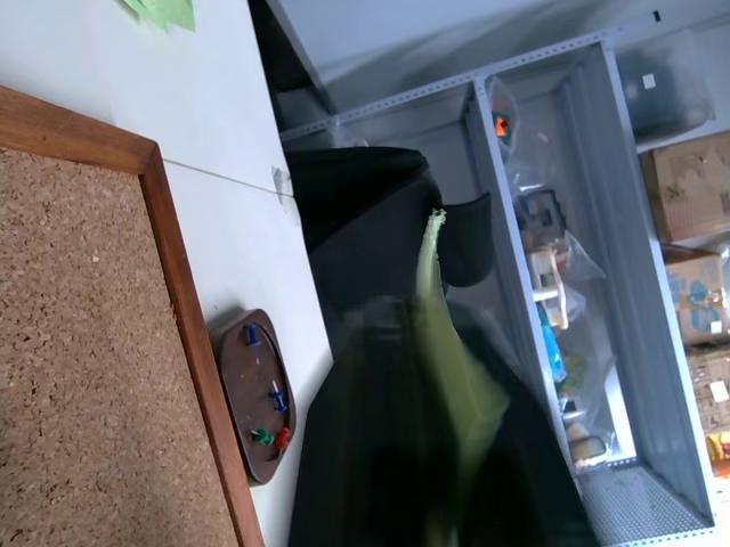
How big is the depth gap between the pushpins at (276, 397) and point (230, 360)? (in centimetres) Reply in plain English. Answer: The pushpins at (276, 397) is 5.8 centimeters farther back.
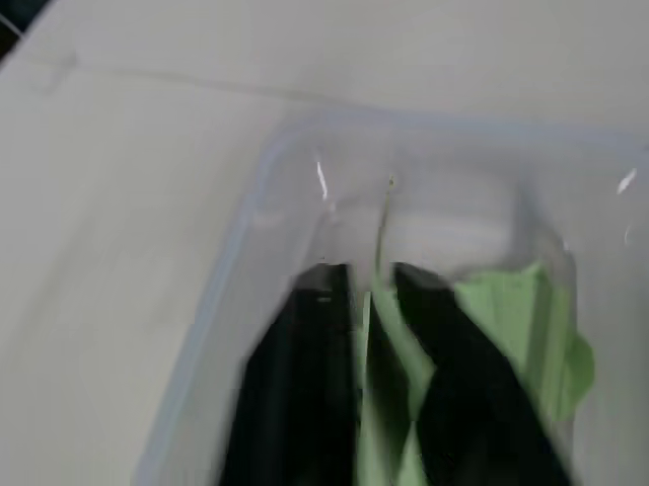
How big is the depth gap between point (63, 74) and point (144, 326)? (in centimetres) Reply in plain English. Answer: Point (63, 74) is 10.4 centimeters farther back.
